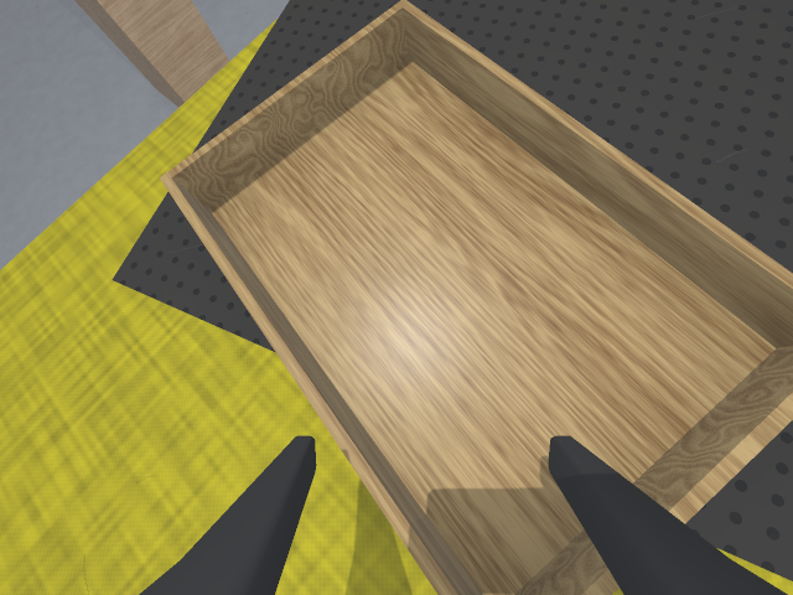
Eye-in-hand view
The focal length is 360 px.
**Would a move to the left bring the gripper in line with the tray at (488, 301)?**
No

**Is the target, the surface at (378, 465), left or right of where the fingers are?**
Left

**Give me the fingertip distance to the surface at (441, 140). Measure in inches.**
6 inches

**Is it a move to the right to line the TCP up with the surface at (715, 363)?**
Yes

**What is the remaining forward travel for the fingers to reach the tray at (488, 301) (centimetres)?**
7 centimetres

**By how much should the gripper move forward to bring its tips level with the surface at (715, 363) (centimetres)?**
4 centimetres

